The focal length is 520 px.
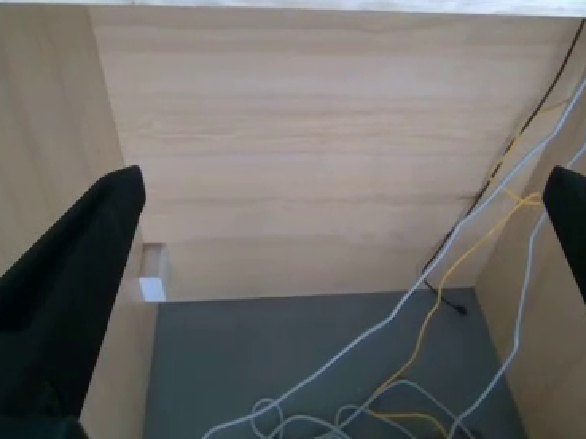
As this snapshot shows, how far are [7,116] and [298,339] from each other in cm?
76.0

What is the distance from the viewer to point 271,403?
39.57 inches

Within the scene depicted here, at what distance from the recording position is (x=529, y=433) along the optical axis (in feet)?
3.276

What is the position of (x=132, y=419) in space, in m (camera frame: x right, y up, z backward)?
(-0.270, -0.338, -0.904)

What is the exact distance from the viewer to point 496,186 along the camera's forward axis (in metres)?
0.942

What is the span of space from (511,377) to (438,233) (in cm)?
32.1

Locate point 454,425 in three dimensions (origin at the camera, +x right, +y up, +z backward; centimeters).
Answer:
(30.4, -39.2, -100.1)

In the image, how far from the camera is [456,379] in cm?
105.5

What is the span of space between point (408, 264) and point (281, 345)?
0.311 metres

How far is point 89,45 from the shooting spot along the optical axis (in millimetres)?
645

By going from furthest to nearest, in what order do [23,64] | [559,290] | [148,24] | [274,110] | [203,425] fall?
[203,425] → [559,290] → [274,110] → [148,24] → [23,64]

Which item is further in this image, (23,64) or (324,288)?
(324,288)

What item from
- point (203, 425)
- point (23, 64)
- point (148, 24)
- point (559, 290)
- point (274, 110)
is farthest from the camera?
point (203, 425)

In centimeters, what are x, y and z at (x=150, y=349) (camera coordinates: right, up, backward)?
(-27.6, -25.3, -103.3)

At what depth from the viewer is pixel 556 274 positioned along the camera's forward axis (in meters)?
0.889

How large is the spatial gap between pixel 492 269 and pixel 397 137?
414 mm

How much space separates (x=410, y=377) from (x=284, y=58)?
2.217 feet

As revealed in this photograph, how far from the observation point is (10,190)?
0.458m

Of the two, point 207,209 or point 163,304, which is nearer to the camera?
point 207,209

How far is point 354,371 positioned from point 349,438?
0.410 feet

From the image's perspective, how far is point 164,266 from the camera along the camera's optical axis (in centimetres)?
99.0

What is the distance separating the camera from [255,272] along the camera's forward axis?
42.16 inches

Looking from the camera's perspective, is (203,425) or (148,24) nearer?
(148,24)
